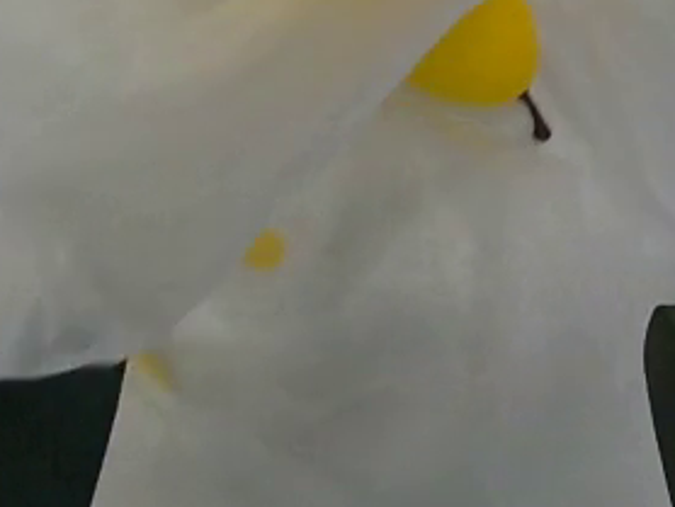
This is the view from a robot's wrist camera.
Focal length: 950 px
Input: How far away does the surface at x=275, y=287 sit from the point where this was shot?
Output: 259 mm
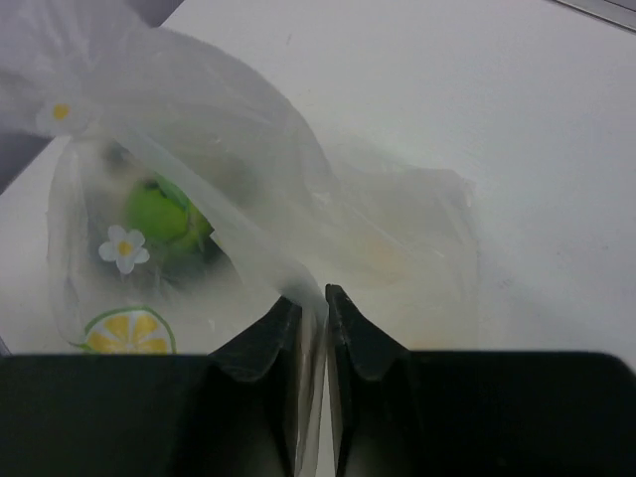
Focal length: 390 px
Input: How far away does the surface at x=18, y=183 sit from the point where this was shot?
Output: 529 mm
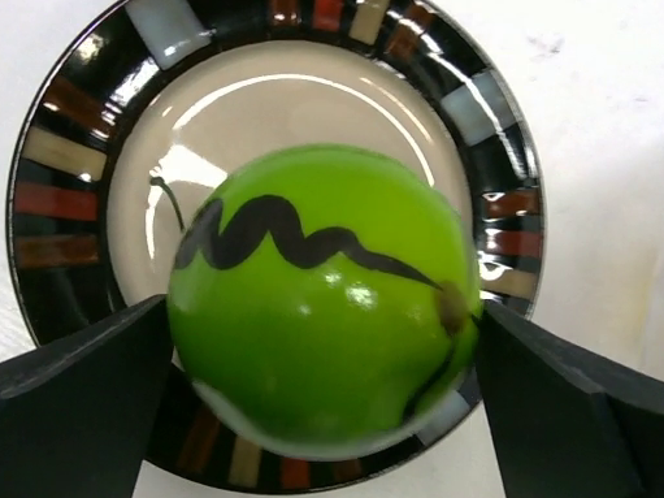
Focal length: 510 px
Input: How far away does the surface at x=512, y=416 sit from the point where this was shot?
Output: 114 mm
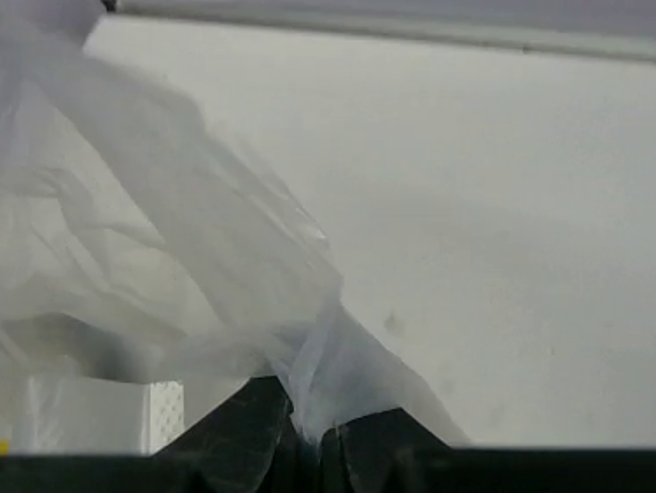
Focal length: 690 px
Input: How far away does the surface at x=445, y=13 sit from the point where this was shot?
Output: 607 mm
